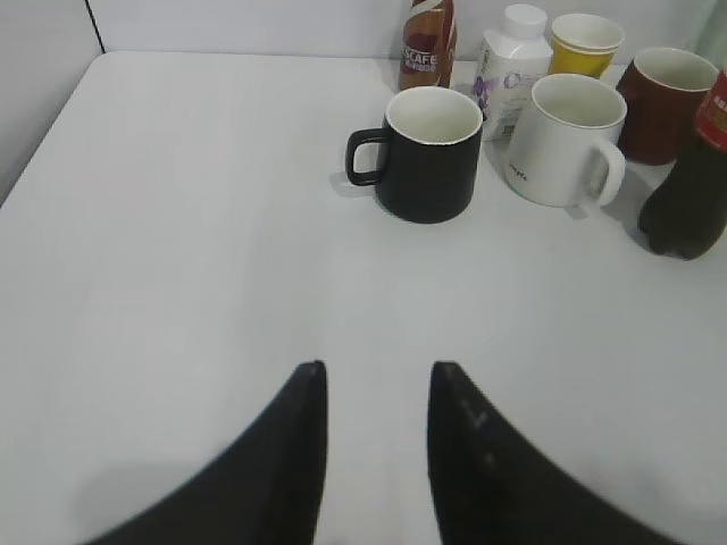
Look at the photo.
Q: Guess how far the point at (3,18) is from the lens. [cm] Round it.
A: 51 cm
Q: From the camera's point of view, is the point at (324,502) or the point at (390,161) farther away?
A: the point at (390,161)
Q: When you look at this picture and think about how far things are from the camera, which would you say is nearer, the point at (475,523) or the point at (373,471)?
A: the point at (475,523)
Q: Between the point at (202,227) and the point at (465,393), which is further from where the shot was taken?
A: the point at (202,227)
